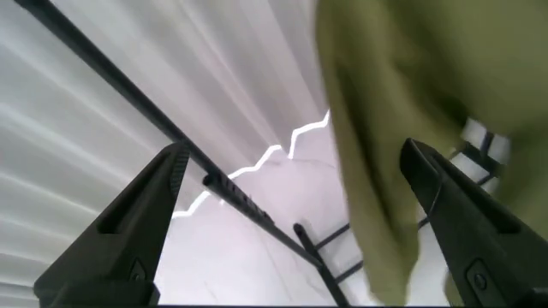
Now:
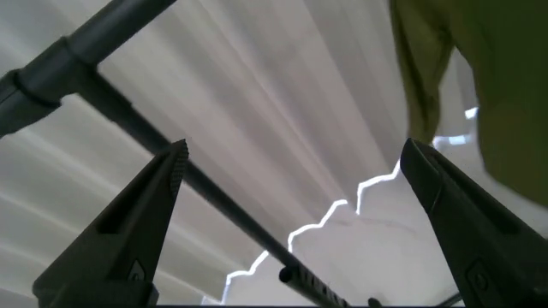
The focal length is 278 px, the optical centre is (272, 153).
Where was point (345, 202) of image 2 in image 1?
[279, 147]
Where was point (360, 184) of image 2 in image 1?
[294, 130]
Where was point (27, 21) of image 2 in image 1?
out of view
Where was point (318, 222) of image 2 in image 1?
[253, 165]
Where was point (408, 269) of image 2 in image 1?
[328, 199]
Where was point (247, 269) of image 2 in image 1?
[186, 209]
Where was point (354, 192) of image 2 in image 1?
[288, 138]
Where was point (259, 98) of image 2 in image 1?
[193, 36]
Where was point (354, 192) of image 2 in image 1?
[289, 138]
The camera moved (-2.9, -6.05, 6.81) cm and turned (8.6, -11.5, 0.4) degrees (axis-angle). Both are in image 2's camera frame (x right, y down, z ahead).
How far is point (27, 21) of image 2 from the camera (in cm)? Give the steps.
Match in image 1: out of view, so can't triangulate
Depth ≈ 60.9 cm
